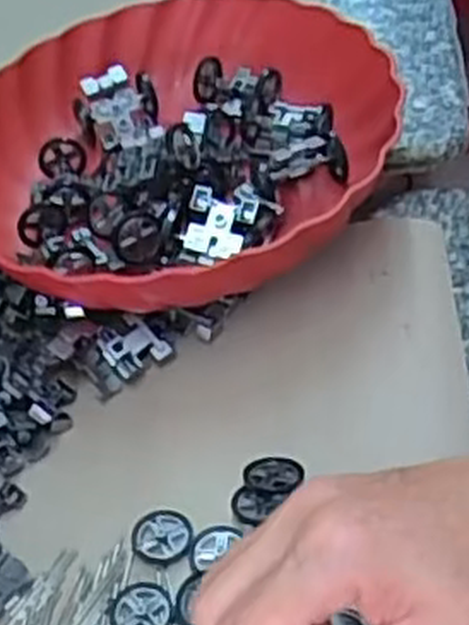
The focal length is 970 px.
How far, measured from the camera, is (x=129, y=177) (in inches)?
20.40

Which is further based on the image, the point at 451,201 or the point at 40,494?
the point at 451,201

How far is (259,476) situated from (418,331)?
116 millimetres

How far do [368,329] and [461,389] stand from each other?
5.4cm

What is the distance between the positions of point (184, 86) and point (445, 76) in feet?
0.520

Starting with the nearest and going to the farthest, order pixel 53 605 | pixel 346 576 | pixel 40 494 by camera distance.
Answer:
pixel 346 576
pixel 53 605
pixel 40 494

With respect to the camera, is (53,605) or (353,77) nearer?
(53,605)

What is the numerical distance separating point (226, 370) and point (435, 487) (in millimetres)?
214

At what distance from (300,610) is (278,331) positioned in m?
0.242

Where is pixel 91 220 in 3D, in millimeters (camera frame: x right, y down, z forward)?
(-78, -49, 530)

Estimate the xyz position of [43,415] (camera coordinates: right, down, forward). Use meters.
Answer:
(-0.093, 0.050, 0.466)

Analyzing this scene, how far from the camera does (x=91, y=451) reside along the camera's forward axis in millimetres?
476

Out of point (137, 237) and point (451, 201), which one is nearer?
point (137, 237)

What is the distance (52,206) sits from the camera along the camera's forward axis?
53.2 centimetres

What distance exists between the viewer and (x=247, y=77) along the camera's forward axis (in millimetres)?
585

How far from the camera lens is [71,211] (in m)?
0.539

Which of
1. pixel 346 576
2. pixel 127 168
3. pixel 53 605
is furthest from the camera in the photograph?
pixel 127 168

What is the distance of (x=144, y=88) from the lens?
1.957 ft

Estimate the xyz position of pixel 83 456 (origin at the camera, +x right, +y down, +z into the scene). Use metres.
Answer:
(-0.076, 0.072, 0.474)

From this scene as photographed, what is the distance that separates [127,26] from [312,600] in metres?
0.439

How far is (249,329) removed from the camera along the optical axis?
50.0cm

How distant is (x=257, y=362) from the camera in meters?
0.483

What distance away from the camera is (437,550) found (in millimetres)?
266
